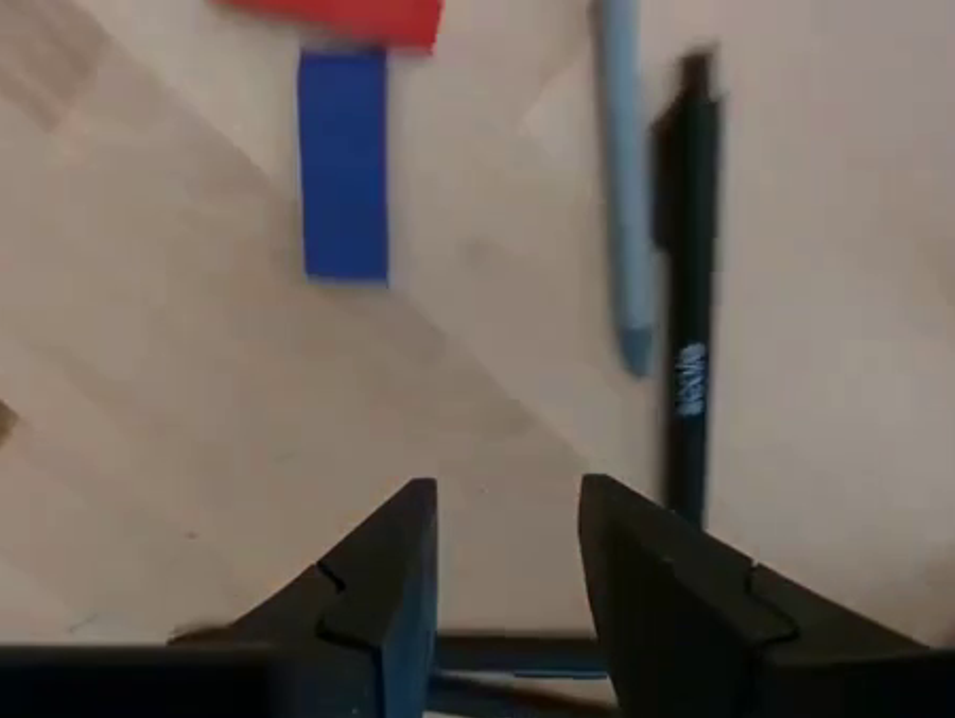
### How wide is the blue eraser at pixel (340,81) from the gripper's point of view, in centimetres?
1.9 centimetres

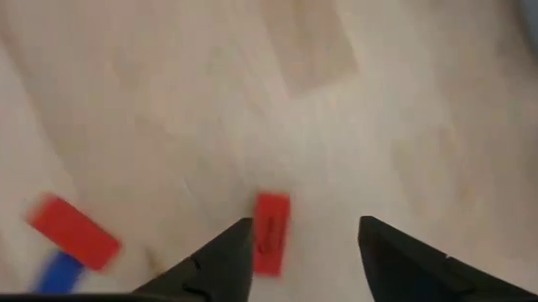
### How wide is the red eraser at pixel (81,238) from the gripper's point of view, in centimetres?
2.3 centimetres

